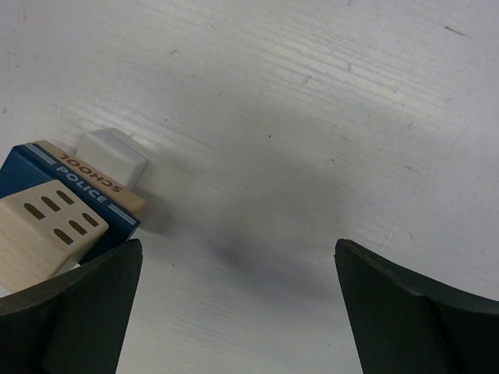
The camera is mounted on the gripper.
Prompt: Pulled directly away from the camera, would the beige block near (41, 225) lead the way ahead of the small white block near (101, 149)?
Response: no

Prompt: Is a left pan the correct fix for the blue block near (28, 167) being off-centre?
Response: yes

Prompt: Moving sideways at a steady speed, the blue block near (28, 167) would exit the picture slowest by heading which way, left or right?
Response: right

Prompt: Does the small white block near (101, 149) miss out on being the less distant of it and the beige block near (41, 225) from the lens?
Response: yes

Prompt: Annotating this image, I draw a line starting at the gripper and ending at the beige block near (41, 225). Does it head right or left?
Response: left

